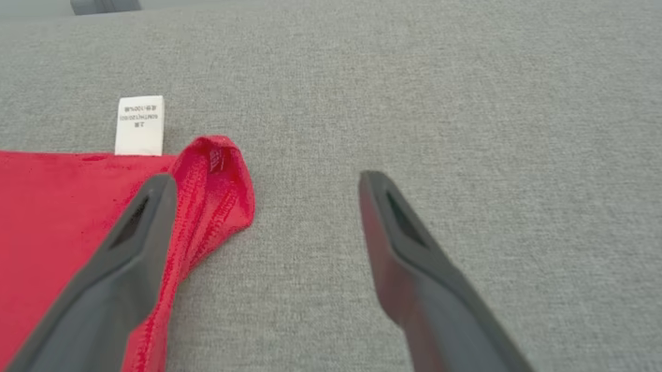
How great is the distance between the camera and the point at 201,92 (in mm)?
282

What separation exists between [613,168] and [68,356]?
257mm

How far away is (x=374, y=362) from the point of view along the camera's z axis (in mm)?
186

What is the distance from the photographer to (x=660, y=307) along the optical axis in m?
0.204

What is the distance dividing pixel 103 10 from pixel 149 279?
75.2 centimetres

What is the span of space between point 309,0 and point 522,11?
160 mm

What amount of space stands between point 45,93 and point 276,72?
159 mm

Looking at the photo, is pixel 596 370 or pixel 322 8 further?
pixel 322 8

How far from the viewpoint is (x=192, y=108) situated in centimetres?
27.1

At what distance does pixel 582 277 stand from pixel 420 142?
0.306 feet

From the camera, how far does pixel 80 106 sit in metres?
0.273

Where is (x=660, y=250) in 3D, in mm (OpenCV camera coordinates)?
(138, 27, 220)

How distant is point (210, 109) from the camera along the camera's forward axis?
0.271 metres

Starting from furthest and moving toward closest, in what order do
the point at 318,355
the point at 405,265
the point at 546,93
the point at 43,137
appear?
the point at 546,93
the point at 43,137
the point at 318,355
the point at 405,265

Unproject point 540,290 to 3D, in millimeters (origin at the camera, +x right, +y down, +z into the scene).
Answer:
(84, 42, 207)

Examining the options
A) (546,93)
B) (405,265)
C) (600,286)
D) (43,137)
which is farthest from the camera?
(546,93)

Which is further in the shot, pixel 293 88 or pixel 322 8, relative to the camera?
pixel 322 8

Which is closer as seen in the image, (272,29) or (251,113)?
(251,113)

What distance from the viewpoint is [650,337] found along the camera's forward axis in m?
0.197

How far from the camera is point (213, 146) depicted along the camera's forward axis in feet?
0.709

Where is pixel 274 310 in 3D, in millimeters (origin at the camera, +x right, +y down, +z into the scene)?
(-24, 52, 196)

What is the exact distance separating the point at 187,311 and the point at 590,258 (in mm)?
172

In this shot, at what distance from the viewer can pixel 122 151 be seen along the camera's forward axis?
0.762 feet
